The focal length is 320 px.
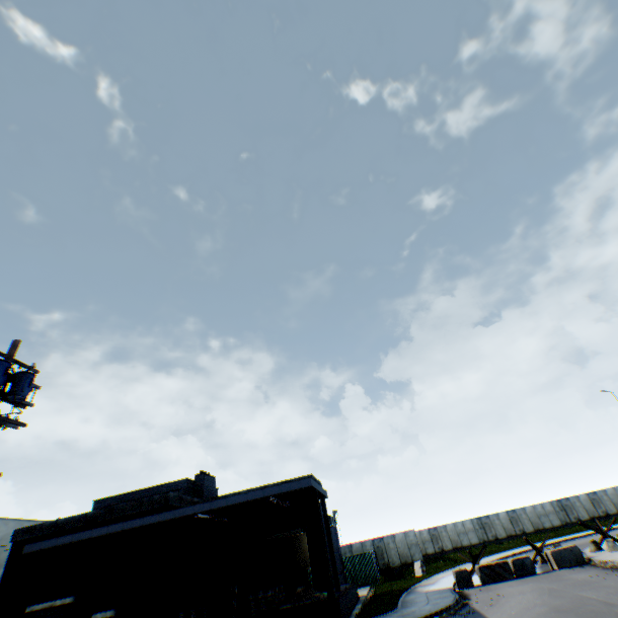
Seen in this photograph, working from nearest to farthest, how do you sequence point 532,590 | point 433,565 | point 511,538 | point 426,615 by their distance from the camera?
point 426,615, point 532,590, point 433,565, point 511,538

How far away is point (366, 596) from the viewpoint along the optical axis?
22793 mm

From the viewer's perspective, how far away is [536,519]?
42954 mm

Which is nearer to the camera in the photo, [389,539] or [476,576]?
[476,576]

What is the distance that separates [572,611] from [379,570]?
2999 centimetres

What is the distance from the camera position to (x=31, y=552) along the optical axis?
17.9 m

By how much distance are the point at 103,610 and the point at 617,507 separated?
192ft

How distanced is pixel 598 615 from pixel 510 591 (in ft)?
23.3

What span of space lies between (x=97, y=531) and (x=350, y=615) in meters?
14.0

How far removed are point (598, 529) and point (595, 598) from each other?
471 inches

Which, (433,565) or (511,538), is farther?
(511,538)

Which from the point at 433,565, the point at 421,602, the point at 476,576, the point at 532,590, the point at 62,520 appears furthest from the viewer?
the point at 433,565

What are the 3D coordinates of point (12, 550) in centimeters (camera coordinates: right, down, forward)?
(-1729, 1417, 1908)

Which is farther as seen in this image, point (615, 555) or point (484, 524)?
point (484, 524)

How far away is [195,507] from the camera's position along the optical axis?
1709 cm

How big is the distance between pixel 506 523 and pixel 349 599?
38258mm

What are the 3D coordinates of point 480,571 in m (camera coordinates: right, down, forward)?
(9.90, 15.12, 18.22)

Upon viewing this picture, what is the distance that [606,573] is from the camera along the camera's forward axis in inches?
547

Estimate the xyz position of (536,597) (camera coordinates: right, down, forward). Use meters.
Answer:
(9.16, 11.59, 12.69)

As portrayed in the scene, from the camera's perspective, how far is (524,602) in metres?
12.4

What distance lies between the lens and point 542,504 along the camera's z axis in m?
43.8

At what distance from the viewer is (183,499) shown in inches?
794

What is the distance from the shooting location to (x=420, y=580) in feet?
80.1
